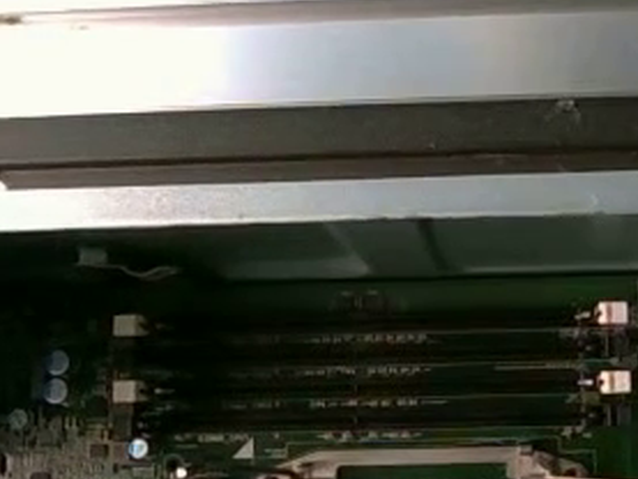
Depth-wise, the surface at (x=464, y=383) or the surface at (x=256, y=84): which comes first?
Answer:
the surface at (x=464, y=383)
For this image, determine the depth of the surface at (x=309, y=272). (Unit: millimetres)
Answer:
292 mm
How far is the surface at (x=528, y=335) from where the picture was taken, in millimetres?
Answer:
278 mm
